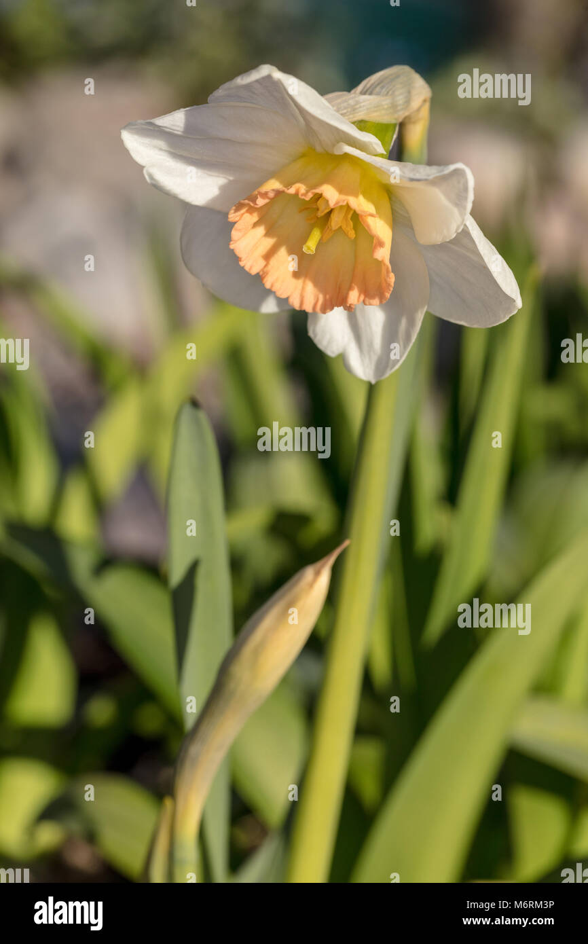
[request] How wide does the flower stalk measure?
[reply] 7 millimeters
[request] I'd like the real length of the daffodil flower, please.
[1] 81 millimeters
[2] 46 millimeters
[3] 26 millimeters
[4] 14 millimeters
[reply] [1] 81 millimeters
[request] How wide is the green leaf at pixel (202, 592), so I know how far to open the claw?
[1] 93 millimeters
[2] 24 millimeters
[3] 12 millimeters
[4] 47 millimeters
[reply] [3] 12 millimeters
[request] How long is the dried bud sheath at pixel (242, 694) at its longest point?
[1] 145 millimeters
[2] 101 millimeters
[3] 49 millimeters
[4] 71 millimeters
[reply] [4] 71 millimeters
[request] Work out how long the white petal at pixel (213, 151) is.
[1] 69 millimeters
[2] 34 millimeters
[reply] [2] 34 millimeters
[request] Range to the white petal at pixel (213, 151)?
[1] 221 millimeters
[2] 147 millimeters
[reply] [1] 221 millimeters
